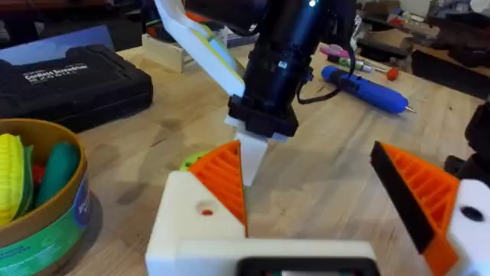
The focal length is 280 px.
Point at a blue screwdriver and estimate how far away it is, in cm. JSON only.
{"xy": [373, 93], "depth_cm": 61.2}
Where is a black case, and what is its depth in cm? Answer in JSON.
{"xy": [82, 90], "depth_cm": 39.3}
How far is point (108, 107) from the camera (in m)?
0.424
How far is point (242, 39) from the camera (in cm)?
78.4
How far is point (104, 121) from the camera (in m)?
0.434
